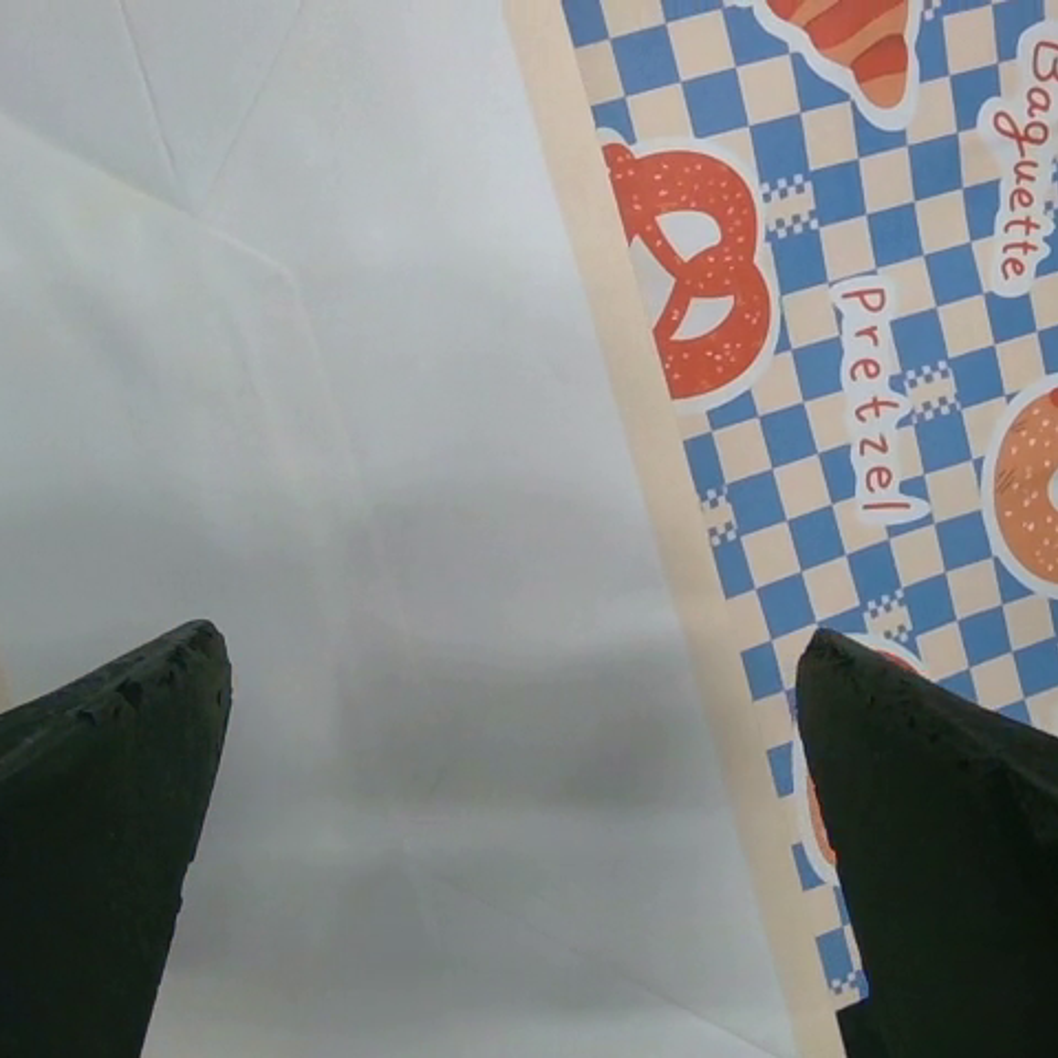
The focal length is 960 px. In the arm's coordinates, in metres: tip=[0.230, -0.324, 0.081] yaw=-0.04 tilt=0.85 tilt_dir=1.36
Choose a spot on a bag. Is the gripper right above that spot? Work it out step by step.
Bag: at (931, 331)
Where the gripper would land: (462, 608)
Error right in the picture ≈ 0.103 m
Error up in the picture ≈ 0.061 m
Picture right, in the arm's axes = (cos(yaw), sin(yaw)) = (cos(-0.04), sin(-0.04)) = (0.999, -0.040)
Picture up, in the arm's axes = (-sin(yaw), cos(yaw)) = (0.040, 0.999)
Move = error right * picture right + error up * picture up = 0.103 * (0.999, -0.040) + 0.061 * (0.040, 0.999) = (0.105, 0.057) m
New position = tip + move = (0.230, -0.324) + (0.105, 0.057) = (0.335, -0.267) m
Distance to move = sqrt(0.105^2 + 0.057^2) = 0.119 m
Lined up (within 0.02 m)? 0.119 >= 0.02, so no
